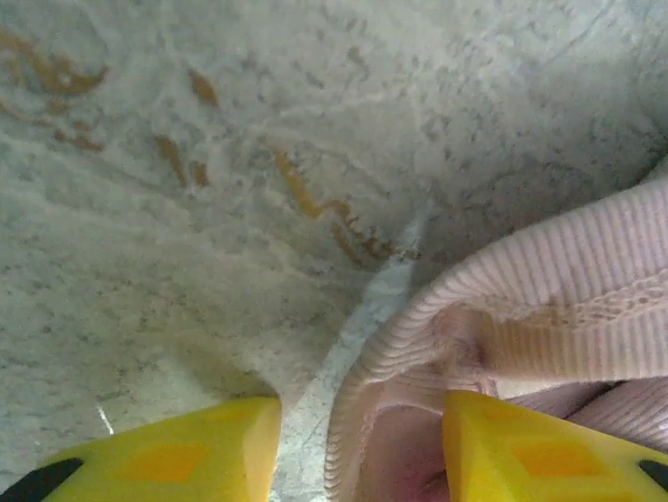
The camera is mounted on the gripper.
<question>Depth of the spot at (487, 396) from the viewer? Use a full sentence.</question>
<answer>From where the picture was taken, the spot at (487, 396) is about 85 millimetres away.</answer>
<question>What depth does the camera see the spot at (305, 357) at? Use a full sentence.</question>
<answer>The range from the camera to the spot at (305, 357) is 86 millimetres.</answer>
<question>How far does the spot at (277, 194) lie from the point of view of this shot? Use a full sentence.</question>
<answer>From where the picture was taken, the spot at (277, 194) is about 65 millimetres away.</answer>
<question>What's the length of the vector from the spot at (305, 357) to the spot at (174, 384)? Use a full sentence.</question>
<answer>The straight-line distance between the spot at (305, 357) and the spot at (174, 384) is 23 millimetres.</answer>
